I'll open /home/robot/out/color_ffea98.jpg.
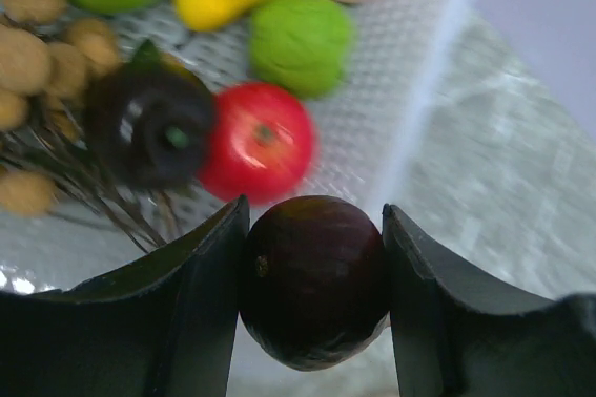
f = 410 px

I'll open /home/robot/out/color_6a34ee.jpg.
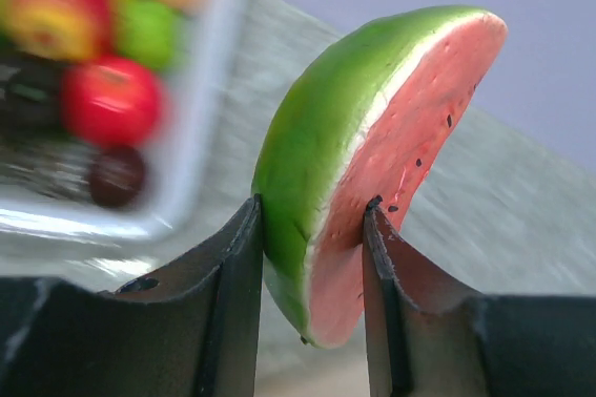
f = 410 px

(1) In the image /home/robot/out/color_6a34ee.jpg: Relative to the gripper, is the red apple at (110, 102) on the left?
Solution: yep
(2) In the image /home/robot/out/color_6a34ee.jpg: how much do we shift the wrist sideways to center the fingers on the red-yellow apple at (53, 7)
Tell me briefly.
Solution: 19.7 centimetres to the left.
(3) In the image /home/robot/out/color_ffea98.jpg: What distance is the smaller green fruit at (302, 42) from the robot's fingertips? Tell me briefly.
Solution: The smaller green fruit at (302, 42) is 13.2 centimetres away.
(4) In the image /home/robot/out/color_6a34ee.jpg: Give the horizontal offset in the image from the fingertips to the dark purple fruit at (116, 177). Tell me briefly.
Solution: It's 16.6 centimetres to the left.
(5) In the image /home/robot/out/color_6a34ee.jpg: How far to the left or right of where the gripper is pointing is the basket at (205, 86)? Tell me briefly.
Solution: Approximately 10.1 centimetres to the left.
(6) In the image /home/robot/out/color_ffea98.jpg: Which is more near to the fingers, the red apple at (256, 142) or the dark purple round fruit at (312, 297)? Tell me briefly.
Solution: The dark purple round fruit sits closer.
